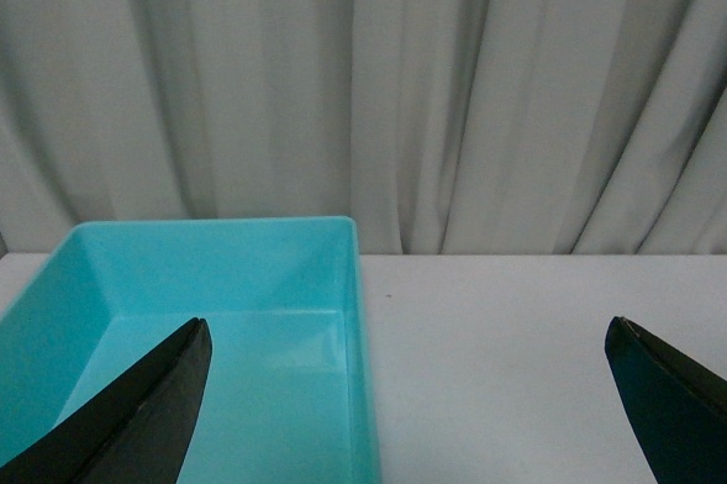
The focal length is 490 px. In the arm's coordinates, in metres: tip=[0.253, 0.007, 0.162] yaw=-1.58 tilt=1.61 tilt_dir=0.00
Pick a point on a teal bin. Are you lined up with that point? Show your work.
Teal bin: pixel (357, 284)
Where the gripper would land if lowered vertically: below the image
Offset right in the image ≈ -0.005 m
Offset up in the image ≈ 0.215 m
Image right, in the arm's axes = (cos(yaw), sin(yaw)) = (cos(-1.58), sin(-1.58)) = (-0.009, -1.000)
Image up, in the arm's axes = (-sin(yaw), cos(yaw)) = (1.000, -0.009)
Move = offset right · image right + offset up · image up = -0.005 · (-0.009, -1.000) + 0.215 · (1.000, -0.009) = (0.215, 0.003) m
Target = tip + move = (0.253, 0.007) + (0.215, 0.003) = (0.468, 0.010) m
Distance to move = √(0.215² + 0.003²) = 0.215 m
Lined up (within 0.02 m)? 0.215 ≥ 0.02, so no
